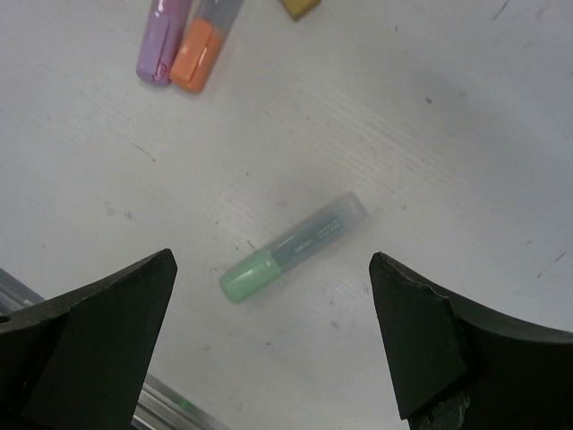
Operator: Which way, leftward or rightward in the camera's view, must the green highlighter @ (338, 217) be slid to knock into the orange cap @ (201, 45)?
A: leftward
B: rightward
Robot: A
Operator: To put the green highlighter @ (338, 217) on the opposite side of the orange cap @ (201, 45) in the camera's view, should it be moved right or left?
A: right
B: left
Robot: B
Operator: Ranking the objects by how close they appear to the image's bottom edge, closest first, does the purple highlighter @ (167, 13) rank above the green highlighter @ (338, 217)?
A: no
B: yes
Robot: A
